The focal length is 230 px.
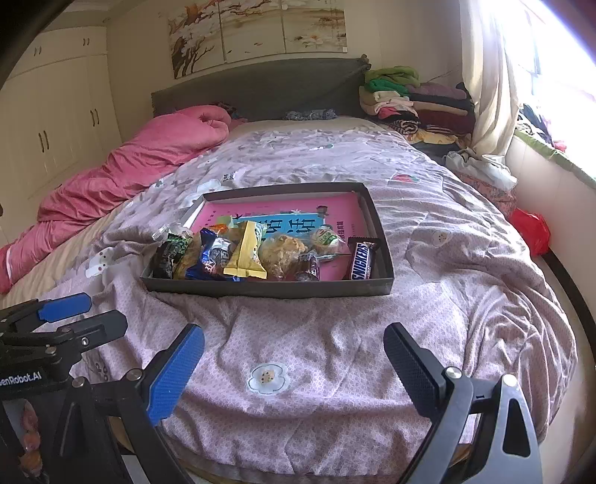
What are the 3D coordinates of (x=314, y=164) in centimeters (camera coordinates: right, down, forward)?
(5.5, -26.6, 59.3)

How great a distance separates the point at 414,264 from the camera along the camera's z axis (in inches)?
10.59

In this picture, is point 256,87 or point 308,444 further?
point 256,87

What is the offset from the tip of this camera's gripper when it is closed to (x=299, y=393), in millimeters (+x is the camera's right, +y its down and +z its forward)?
(2, 68, 30)

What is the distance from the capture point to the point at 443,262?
0.898 feet

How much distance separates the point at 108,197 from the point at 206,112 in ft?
2.66

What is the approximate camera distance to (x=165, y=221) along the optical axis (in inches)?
14.55

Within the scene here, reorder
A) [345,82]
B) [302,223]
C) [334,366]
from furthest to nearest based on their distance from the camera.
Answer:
[345,82] > [302,223] > [334,366]

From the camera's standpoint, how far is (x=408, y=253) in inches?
10.74

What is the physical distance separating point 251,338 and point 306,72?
2.19 metres

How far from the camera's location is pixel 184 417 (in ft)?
0.48

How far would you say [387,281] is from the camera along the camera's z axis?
20.7cm

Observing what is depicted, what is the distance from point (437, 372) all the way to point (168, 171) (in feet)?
3.03

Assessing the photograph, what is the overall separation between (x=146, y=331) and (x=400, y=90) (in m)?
1.99

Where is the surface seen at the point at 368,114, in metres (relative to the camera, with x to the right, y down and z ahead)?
(0.601, -1.198, 1.524)

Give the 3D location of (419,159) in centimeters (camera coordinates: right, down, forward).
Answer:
(40.8, -33.3, 61.9)

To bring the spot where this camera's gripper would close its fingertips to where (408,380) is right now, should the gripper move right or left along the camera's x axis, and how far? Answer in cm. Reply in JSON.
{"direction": "right", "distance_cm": 4.7}

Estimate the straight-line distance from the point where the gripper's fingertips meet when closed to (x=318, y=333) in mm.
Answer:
94

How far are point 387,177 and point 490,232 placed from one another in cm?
27.6

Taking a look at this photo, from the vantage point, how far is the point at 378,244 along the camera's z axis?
264mm

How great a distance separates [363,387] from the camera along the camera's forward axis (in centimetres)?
16.2

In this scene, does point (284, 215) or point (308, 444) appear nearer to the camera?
point (308, 444)

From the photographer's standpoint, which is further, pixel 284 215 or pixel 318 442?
pixel 284 215

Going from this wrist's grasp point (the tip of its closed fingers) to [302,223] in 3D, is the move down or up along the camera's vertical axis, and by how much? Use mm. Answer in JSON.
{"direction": "up", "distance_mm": 91}

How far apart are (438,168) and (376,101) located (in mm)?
1221

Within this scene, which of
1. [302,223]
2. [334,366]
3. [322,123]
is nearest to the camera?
[334,366]

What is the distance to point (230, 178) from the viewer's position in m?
0.52
